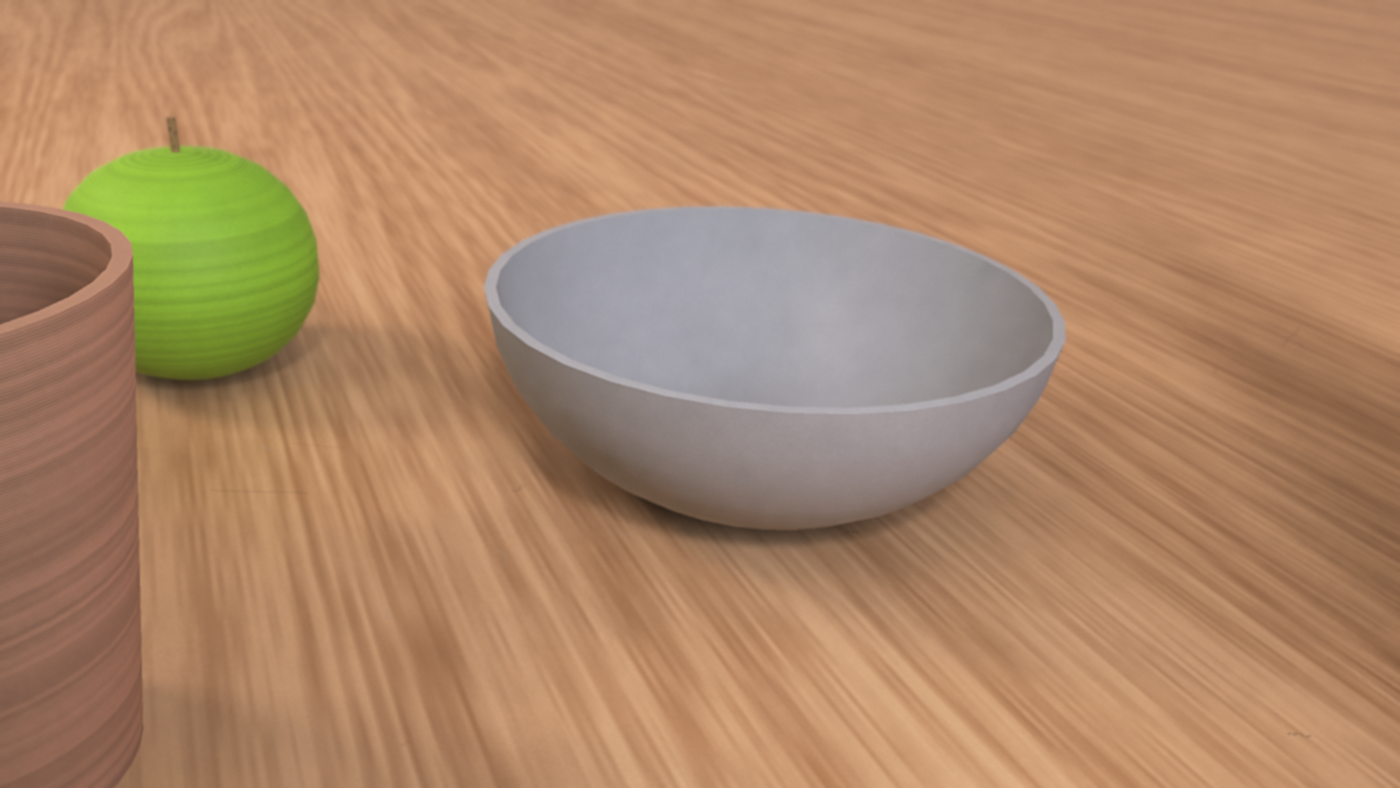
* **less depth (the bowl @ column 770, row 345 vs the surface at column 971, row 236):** The bowl @ column 770, row 345.
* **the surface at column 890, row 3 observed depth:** 58.1 inches.
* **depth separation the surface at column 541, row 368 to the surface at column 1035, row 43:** 37.1 inches.
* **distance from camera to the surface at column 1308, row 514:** 12.7 inches.
